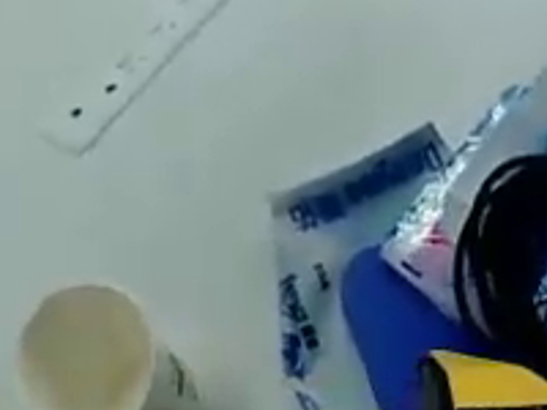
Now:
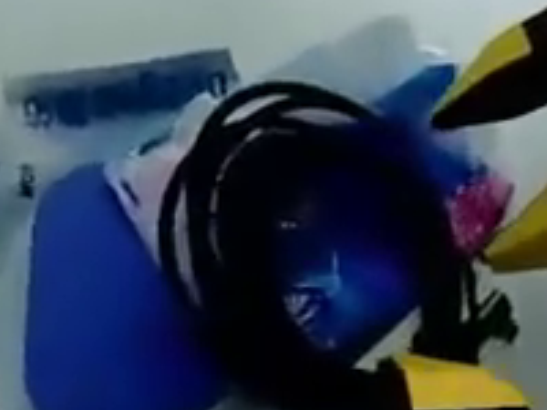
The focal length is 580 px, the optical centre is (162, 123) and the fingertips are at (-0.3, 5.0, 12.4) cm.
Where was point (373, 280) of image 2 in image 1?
out of view
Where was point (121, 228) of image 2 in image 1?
[411, 295]
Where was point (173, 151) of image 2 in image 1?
[432, 227]
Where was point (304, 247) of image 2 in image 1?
[538, 272]
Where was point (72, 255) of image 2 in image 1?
[382, 325]
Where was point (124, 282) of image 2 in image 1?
[427, 334]
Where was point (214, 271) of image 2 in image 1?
[493, 308]
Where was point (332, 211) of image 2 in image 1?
out of view
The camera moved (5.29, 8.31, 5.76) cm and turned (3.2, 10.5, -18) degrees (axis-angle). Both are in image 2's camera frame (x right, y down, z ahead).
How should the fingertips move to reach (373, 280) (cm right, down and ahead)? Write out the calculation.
In image 1: out of view, so can't triangulate
Depth by eye ≈ 17.6 cm
Right of the camera ≈ 6.9 cm
Down from the camera ≈ 5.1 cm
Offset = (right, down, depth) - fingertips = (6.9, 5.1, 17.6) - (-0.3, 5.0, 12.4) = (7.2, 0.1, 5.2) cm
Between the fingers? no
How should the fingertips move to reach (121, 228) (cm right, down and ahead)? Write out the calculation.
In image 1: (411, 295)
Lens distortion: too large to triangulate
Depth by eye ≈ 20.2 cm
Right of the camera = (x - centre x) · depth / focal length = (121 - 162) · 20.2 / 580 = -1.4 cm
Down from the camera = (y - centre y) · depth / focal length = (228 - 123) · 20.2 / 580 = 3.7 cm
Offset = (right, down, depth) - fingertips = (-1.4, 3.7, 20.2) - (-0.3, 5.0, 12.4) = (-1.1, -1.3, 7.8) cm
Between the fingers? no
